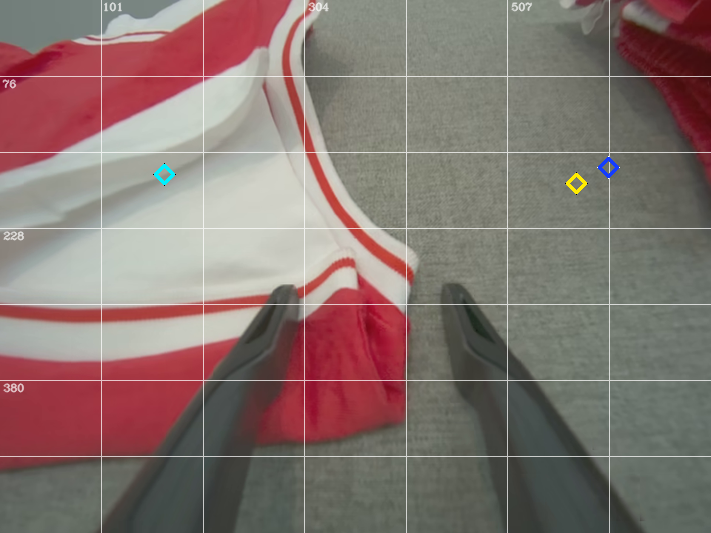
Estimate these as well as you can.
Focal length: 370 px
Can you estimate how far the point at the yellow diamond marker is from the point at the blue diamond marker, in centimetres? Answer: Just about 1.4 cm.
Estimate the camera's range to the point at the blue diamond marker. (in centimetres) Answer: Its depth is about 12.2 cm.
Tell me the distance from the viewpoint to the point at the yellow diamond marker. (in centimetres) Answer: I'd say 12.0 cm.
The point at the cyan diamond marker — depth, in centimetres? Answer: Roughly 12.0 cm from the viewpoint.
